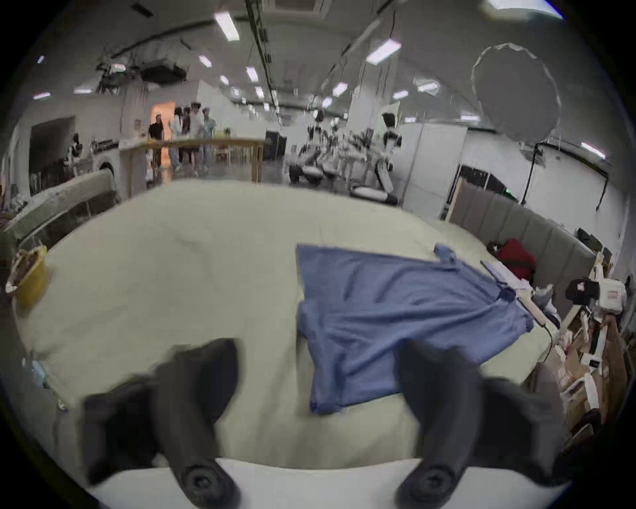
The camera is separated from the surface at (417, 131) by 2.8 m.
The distance between the camera and the surface at (399, 261) comes out to 0.5 m.
Relative to the camera, the surface at (423, 161) is deeper than the surface at (247, 377) by 2.6 m.
The surface at (432, 215) is at a depth of 2.7 m.
Measured point to point, the surface at (423, 161) and the surface at (399, 261) are 3.3 m apart.
A string stretched from the surface at (425, 161) to the surface at (422, 191) would measure 0.5 m.
